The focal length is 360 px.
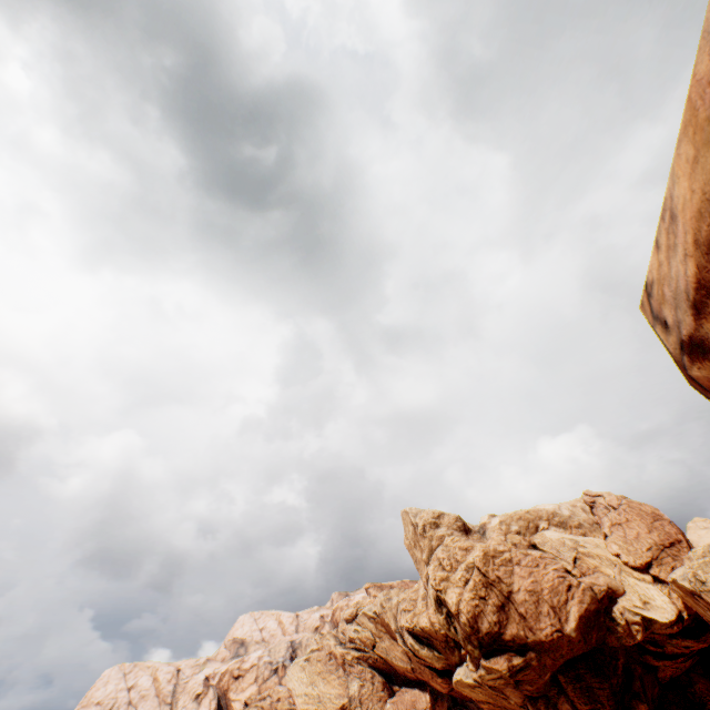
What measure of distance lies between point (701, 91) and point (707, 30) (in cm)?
32

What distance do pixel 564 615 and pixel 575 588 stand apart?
13.1 feet

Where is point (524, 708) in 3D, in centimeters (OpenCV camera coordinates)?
(2667, 5571, 5597)

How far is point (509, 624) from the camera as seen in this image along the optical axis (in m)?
48.7

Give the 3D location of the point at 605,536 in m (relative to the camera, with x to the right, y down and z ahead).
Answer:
(44.00, 31.90, 62.44)

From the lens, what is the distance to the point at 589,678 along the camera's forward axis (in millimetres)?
49188

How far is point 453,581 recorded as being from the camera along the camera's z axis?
54188mm

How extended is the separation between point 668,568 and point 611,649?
14.2 meters

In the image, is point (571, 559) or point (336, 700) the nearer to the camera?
point (571, 559)

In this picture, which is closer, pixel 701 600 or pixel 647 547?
pixel 701 600

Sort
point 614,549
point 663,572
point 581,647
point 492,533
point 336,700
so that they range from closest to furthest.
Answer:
1. point 581,647
2. point 663,572
3. point 614,549
4. point 492,533
5. point 336,700

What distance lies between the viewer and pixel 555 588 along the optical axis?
49000 millimetres

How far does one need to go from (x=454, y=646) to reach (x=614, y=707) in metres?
25.0

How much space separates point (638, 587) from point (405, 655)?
4889cm

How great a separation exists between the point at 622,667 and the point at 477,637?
67.4ft

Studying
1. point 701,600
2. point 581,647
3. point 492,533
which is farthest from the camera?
point 492,533

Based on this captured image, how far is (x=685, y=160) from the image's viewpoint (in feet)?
8.68

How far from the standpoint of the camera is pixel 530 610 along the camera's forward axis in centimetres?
4819

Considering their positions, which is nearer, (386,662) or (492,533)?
(492,533)

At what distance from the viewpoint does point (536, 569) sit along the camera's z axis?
170ft

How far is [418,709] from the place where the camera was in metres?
70.1

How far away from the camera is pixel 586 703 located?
4794 centimetres

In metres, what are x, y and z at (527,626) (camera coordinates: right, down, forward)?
(23.20, 36.48, 47.75)
